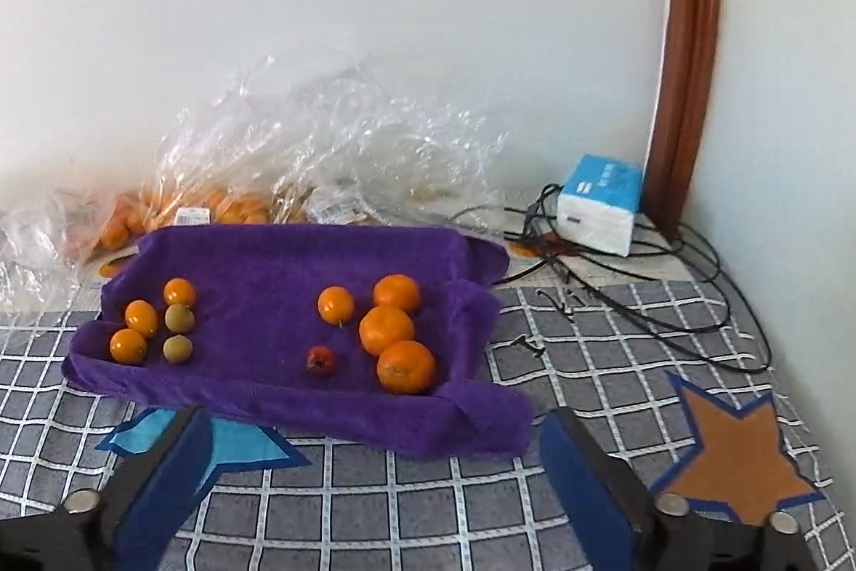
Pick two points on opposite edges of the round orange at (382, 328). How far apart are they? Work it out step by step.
True size: about 4.1 cm
Endpoints: (360, 340), (408, 315)
Apparent size = sqrt((408 - 360)^2 + (340 - 315)^2) = 54 px
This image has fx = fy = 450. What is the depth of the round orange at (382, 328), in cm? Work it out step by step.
Distance from the camera = focal length * true size / apparent size = 450 * 4.1 / 54 = 34.2 cm
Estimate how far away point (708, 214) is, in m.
0.479
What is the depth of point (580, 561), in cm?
21.2
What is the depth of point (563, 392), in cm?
31.2
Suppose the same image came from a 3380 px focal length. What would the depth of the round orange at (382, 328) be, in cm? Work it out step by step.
Distance from the camera = focal length * true size / apparent size = 3380 * 4.1 / 54 = 256.6 cm
